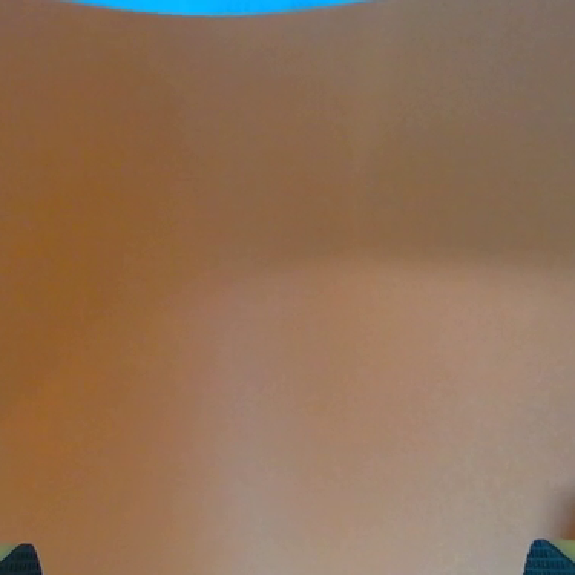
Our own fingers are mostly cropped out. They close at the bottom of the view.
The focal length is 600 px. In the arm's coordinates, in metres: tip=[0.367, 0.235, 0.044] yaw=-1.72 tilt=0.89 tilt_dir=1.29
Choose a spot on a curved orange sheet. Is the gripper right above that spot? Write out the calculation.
Curved orange sheet: pixel (281, 282)
Where the gripper would land: (429, 487)
Offset right in the picture: about -0.036 m
Offset up in the picture: about 0.033 m
Picture right, in the arm's axes = (cos(yaw), sin(yaw)) = (cos(-1.72), sin(-1.72)) = (-0.149, -0.989)
Picture up, in the arm's axes = (-sin(yaw), cos(yaw)) = (0.989, -0.149)
Move = offset right * picture right + offset up * picture up = -0.036 * (-0.149, -0.989) + 0.033 * (0.989, -0.149) = (0.038, 0.031) m
New position = tip + move = (0.367, 0.235) + (0.038, 0.031) = (0.405, 0.266) m
Length of the move = sqrt(0.038^2 + 0.031^2) = 0.049 m
Lined up (within 0.02 m)? 0.049 >= 0.02, so no
